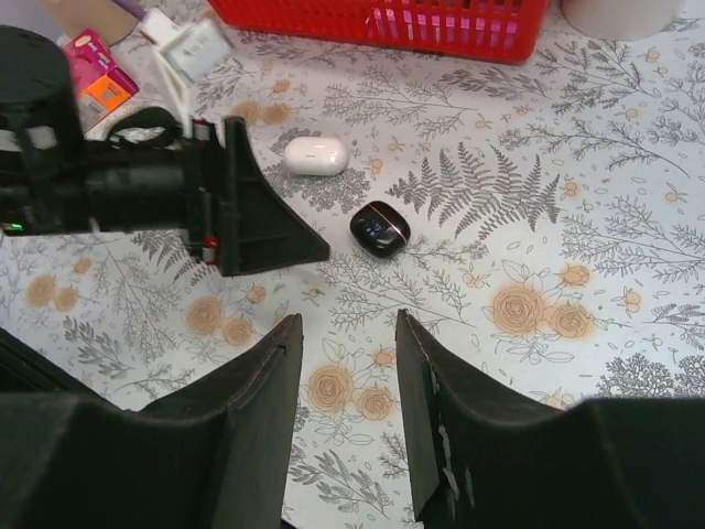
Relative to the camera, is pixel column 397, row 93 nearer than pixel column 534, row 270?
no
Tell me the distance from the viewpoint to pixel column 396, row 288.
About 39 centimetres from the camera.
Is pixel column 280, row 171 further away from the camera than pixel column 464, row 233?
yes
